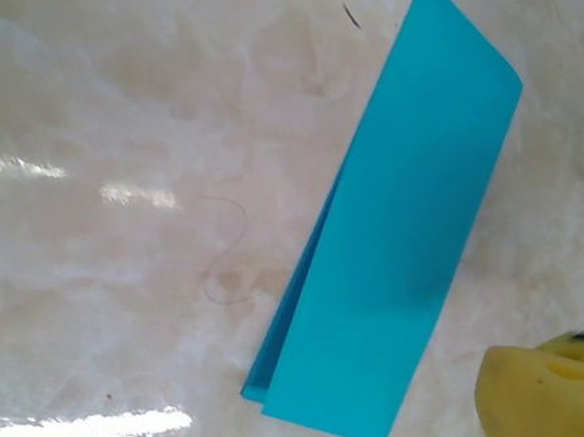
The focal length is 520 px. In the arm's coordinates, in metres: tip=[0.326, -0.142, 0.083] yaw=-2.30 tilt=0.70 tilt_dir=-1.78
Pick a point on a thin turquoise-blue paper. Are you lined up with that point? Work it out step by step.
Thin turquoise-blue paper: pixel (358, 308)
Where the gripper would land, going straight down: (85, 274)
Error right in the picture ≈ 0.117 m
Error up in the picture ≈ -0.035 m
Picture right, in the arm's axes = (cos(yaw), sin(yaw)) = (cos(-2.30), sin(-2.30)) = (-0.666, -0.746)
Picture up, in the arm's axes = (-sin(yaw), cos(yaw)) = (0.746, -0.666)
Move = error right × picture right + error up × picture up = 0.117 × (-0.666, -0.746) + (-0.035) × (0.746, -0.666) = (-0.104, -0.064) m
Target = tip + move = (0.326, -0.142) + (-0.104, -0.064) = (0.222, -0.206) m
Length of the move = √((-0.104)² + (-0.064)²) = 0.122 m
Lined up (within 0.02 m)? 0.122 ≥ 0.02, so no
